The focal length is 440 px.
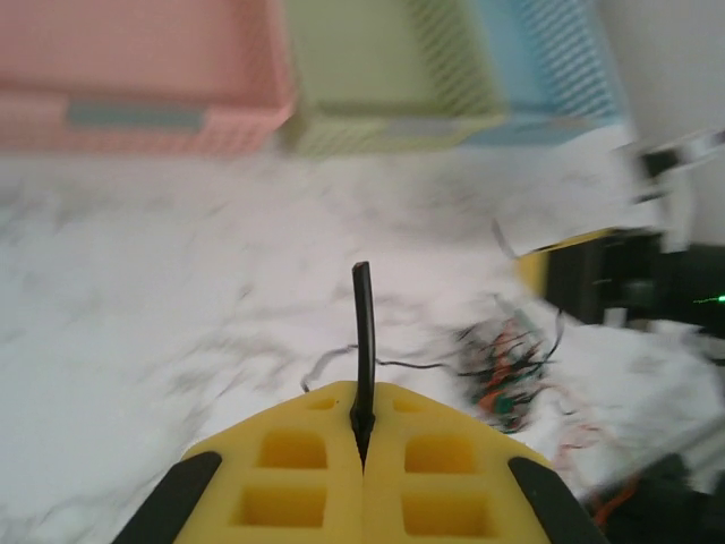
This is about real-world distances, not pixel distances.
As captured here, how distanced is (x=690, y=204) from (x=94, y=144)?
40.7 centimetres

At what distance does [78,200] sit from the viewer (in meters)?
0.324

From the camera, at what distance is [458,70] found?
46.7cm

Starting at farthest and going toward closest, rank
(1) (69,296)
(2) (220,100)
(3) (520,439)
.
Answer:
1. (3) (520,439)
2. (2) (220,100)
3. (1) (69,296)

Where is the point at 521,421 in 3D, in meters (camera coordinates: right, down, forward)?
(0.165, 0.153, 0.450)

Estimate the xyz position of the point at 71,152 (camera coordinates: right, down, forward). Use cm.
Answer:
(-21.4, -8.8, 32.4)

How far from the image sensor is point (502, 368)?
46.0cm

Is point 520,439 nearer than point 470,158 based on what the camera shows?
Yes

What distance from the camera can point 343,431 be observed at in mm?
72

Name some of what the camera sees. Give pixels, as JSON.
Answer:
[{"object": "black cable", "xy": [360, 329]}]

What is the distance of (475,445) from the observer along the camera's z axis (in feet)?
0.224

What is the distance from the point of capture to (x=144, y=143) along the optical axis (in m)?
0.327

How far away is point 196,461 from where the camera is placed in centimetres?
6.3

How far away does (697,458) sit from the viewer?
0.572 m

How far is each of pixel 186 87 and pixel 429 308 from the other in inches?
11.82

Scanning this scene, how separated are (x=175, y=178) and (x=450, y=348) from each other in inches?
11.68

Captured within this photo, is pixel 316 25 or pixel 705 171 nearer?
pixel 316 25

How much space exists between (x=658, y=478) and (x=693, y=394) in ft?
0.515
